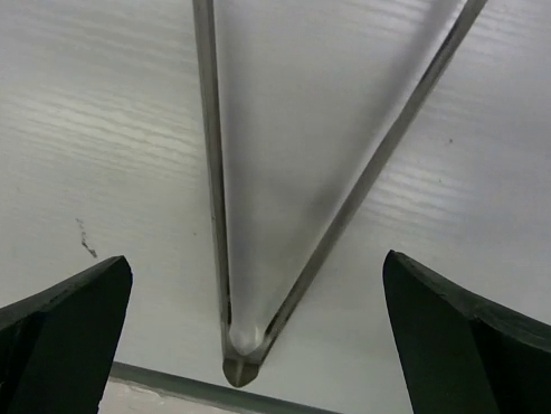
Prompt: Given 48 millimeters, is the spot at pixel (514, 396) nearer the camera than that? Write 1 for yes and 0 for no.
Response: 0

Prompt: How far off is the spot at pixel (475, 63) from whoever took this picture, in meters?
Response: 0.188 meters

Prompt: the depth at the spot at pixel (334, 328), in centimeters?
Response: 23.9 centimeters

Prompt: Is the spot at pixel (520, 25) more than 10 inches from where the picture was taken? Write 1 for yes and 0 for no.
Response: 0

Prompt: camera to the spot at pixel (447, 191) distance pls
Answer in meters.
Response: 0.209 meters

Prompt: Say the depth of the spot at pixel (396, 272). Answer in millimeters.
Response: 137 millimeters

